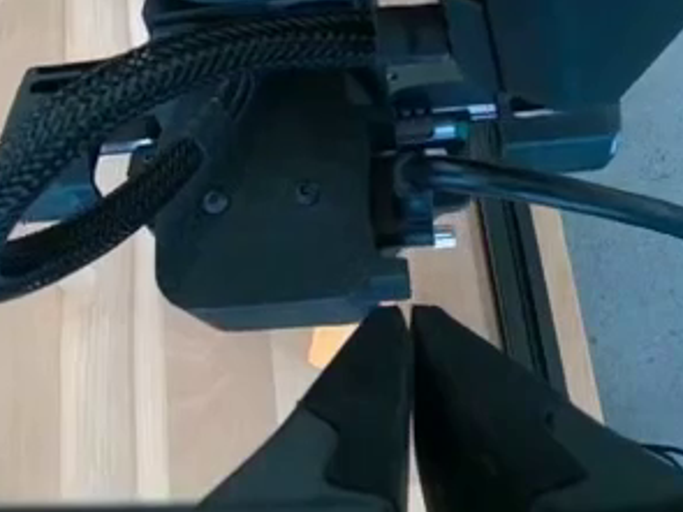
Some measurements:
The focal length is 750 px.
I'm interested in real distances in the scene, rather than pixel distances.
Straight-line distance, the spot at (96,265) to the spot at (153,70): 22.0 cm.
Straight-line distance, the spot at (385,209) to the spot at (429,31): 4.2 cm.
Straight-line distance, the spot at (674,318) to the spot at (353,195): 109.1 cm.
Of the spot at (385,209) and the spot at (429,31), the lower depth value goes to the spot at (429,31).
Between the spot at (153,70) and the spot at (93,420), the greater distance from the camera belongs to the spot at (93,420).
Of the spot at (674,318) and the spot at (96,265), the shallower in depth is the spot at (96,265).
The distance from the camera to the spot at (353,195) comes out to 16.6 cm.
